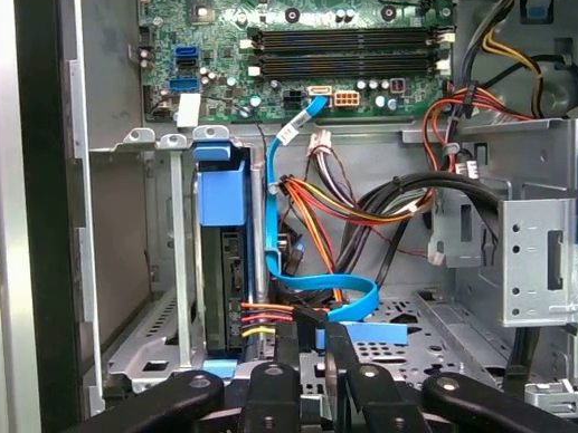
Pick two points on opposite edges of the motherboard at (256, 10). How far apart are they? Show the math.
True span ≈ 24.8 cm
Edges: (139, 10), (453, 10)
Span in the image = 453 - 139 = 314 px
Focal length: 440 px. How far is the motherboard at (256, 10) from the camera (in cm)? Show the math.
Depth = focal length · true span / span in the image = 440 · 24.8 / 314 = 34.8 cm
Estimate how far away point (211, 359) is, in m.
0.218
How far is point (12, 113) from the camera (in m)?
0.374
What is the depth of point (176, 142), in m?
0.214
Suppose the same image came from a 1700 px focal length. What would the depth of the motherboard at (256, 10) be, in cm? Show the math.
Depth = focal length · true span / span in the image = 1700 · 24.8 / 314 = 134.3 cm
